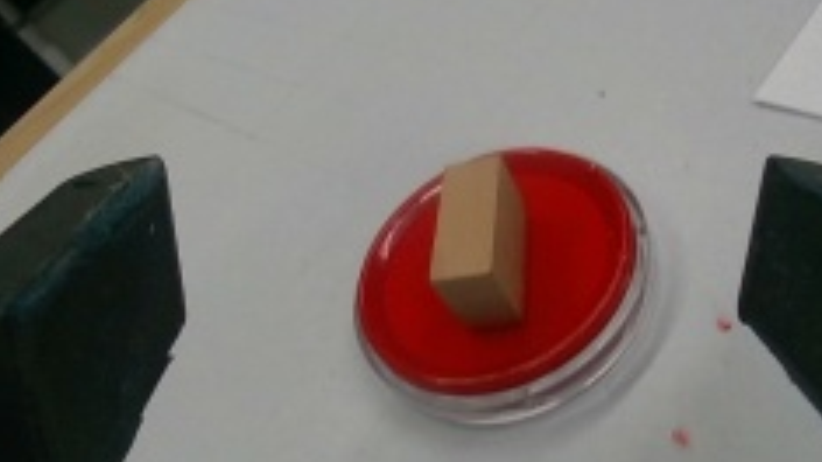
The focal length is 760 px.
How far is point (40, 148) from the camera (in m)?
0.393
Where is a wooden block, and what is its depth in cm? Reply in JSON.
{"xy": [477, 267], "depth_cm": 16.7}
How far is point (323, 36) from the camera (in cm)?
33.5
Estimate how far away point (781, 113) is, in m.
0.204
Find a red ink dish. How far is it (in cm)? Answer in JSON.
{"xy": [491, 376], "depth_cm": 17.6}
